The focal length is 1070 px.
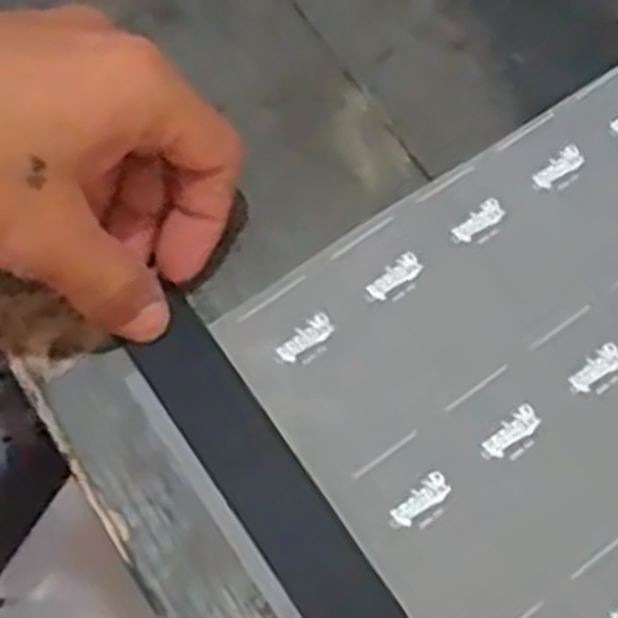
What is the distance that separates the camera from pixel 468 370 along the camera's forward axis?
0.350 meters

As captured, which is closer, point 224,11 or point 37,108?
point 37,108

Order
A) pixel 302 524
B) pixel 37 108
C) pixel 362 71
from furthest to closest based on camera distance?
pixel 362 71 > pixel 302 524 > pixel 37 108

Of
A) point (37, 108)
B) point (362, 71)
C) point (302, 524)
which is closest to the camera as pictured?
point (37, 108)

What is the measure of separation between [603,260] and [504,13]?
101 millimetres

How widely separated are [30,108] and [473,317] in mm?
160

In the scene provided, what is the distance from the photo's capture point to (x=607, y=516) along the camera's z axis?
0.337 metres

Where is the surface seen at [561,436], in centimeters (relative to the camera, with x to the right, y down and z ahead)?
(8.0, 4.0, 34.4)

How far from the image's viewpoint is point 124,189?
34.5 cm

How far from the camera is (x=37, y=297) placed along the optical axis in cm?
34.9

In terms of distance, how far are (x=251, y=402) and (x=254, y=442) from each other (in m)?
0.013

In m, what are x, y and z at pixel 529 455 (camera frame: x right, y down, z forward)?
(0.070, 0.046, 0.343)

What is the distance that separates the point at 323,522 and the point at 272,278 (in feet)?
0.262

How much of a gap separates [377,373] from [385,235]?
0.047m

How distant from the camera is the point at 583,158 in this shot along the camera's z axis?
373 millimetres

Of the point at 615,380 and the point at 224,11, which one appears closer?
the point at 615,380

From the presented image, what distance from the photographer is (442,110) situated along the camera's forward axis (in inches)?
14.87

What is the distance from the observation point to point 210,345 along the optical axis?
1.152ft

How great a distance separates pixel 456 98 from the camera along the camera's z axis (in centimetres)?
38.0

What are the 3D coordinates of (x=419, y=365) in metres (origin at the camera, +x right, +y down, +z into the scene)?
(0.036, 0.018, 0.350)

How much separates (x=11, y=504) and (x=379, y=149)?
0.384 meters

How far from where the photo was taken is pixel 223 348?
351 mm

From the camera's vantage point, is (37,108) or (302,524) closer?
(37,108)
